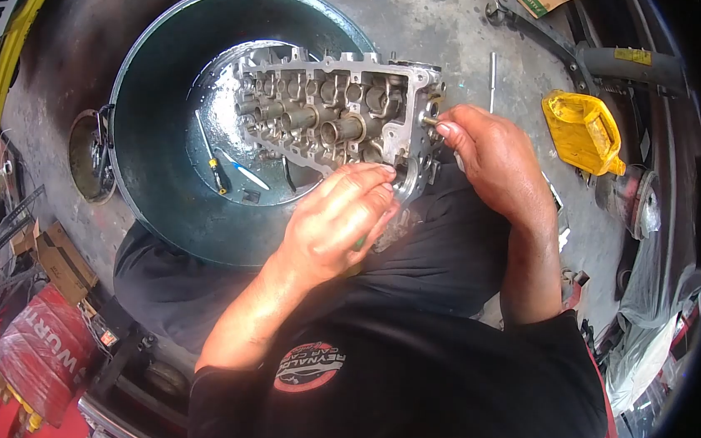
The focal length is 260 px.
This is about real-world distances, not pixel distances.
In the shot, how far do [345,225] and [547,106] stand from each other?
850 mm

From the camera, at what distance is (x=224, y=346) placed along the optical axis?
267 mm

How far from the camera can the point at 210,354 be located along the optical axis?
10.61 inches

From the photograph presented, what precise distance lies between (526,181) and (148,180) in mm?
686

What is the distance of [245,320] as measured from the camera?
26.5cm

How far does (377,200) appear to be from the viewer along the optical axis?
0.666 feet

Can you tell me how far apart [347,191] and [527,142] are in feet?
0.59

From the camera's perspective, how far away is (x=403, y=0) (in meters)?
0.49

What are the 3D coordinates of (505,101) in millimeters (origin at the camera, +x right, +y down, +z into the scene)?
(483, -348, 616)

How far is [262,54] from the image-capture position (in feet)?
1.45

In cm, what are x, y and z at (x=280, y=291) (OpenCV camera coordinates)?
(-7.2, 7.6, 25.2)

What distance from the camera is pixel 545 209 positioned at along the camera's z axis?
0.18 metres

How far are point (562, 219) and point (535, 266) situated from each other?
747mm

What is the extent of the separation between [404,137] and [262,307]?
0.776 ft

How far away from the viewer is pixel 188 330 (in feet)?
1.06

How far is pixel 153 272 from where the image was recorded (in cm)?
31.2

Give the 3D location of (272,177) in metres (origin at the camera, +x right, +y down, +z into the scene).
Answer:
(-0.205, -0.111, 0.653)

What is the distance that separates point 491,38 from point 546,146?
40.3cm
